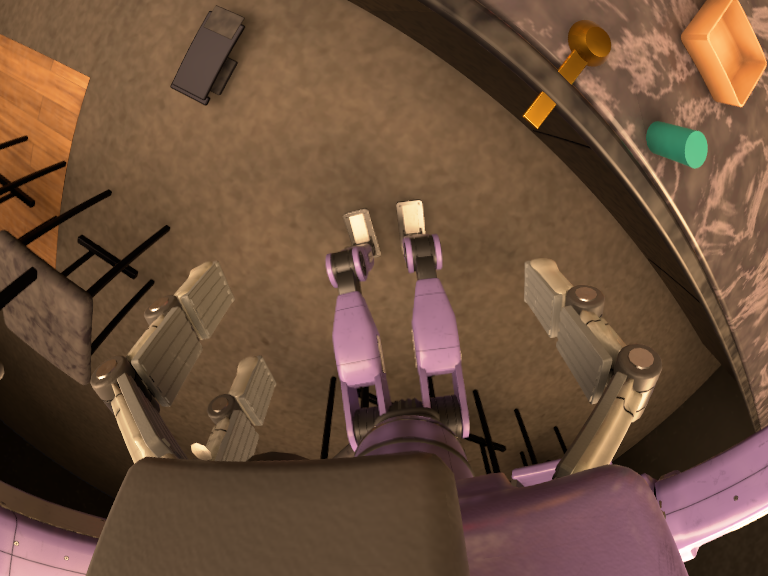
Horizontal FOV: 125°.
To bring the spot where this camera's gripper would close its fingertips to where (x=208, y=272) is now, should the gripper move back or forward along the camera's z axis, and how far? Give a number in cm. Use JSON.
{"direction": "back", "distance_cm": 2.2}

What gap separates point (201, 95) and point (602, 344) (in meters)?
1.325

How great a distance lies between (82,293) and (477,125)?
4.648 ft

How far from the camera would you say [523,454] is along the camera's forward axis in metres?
2.173

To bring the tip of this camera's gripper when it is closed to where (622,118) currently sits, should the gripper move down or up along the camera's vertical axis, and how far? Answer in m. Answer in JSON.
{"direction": "up", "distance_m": 0.217}

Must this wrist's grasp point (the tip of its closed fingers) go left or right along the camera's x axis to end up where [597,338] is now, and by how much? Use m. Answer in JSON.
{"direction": "right", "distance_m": 0.069}

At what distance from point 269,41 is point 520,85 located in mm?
862

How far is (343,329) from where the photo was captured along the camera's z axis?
81.5 cm

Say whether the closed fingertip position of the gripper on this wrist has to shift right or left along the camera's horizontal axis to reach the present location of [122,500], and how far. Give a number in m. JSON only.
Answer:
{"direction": "left", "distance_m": 0.022}

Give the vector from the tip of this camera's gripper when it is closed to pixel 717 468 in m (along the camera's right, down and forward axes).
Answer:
(0.261, 0.133, 0.006)

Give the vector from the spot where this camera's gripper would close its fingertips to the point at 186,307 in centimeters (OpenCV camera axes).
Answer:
(-7.3, 0.0, -3.7)

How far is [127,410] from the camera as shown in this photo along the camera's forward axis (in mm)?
66

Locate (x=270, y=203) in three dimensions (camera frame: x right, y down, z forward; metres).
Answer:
(-0.442, -0.329, 1.301)

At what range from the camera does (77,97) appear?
3.200 feet

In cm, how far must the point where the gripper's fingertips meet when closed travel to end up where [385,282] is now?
133.6

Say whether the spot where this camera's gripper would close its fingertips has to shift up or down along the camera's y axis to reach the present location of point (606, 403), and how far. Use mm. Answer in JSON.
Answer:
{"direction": "down", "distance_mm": 22}

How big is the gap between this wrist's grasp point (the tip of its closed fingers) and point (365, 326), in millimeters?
660

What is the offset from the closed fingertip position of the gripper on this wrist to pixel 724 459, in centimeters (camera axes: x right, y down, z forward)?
(26.6, 12.6, 0.5)

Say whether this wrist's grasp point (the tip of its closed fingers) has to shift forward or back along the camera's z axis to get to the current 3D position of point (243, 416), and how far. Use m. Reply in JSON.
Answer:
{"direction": "back", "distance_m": 0.018}

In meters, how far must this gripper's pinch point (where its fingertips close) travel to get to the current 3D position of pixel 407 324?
1.462
